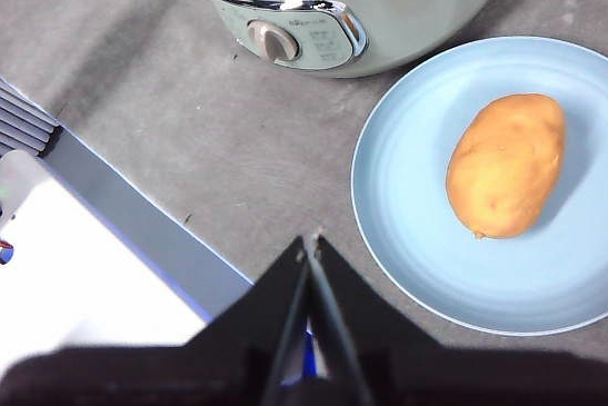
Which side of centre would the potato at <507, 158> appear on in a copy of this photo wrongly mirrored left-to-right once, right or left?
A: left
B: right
A
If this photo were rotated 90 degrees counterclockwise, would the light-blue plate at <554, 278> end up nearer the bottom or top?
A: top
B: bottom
A
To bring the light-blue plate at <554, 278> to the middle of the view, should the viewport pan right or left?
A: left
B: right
B
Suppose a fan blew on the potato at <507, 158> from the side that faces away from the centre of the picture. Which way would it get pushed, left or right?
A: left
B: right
A
